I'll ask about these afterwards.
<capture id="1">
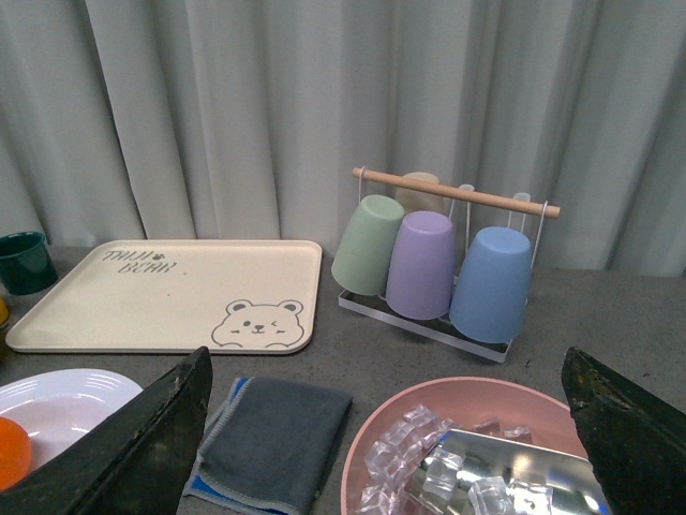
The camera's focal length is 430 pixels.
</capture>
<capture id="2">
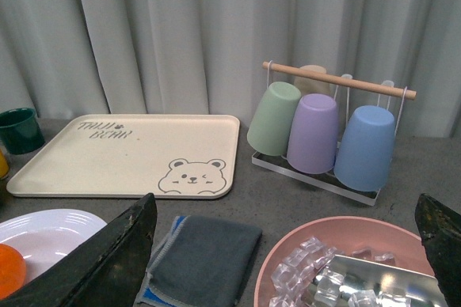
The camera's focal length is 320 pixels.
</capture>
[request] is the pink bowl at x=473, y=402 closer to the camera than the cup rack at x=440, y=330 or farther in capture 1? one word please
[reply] closer
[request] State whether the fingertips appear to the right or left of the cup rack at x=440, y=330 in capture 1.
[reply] left
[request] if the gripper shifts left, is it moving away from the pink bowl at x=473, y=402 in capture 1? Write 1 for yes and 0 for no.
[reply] 1
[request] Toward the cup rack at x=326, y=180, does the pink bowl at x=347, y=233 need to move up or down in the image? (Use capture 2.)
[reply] up
